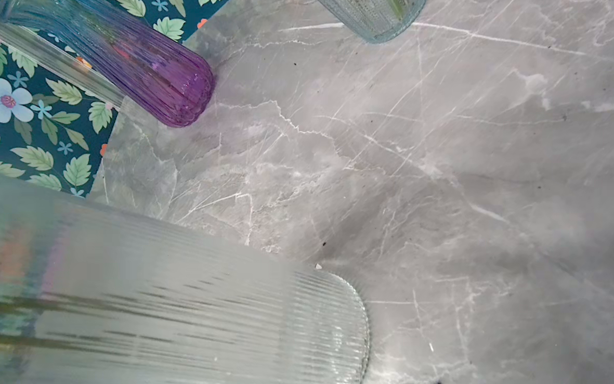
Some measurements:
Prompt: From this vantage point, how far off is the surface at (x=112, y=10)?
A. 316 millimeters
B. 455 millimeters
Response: B

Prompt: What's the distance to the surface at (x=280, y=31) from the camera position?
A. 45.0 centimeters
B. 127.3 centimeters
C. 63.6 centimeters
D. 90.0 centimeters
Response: A

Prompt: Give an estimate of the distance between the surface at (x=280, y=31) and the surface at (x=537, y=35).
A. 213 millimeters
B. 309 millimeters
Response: B

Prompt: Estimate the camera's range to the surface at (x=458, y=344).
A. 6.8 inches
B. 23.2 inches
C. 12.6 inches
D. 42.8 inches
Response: A

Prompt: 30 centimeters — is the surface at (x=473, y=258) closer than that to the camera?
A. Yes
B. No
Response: A

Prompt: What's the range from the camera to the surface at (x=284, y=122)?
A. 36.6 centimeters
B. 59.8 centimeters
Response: A

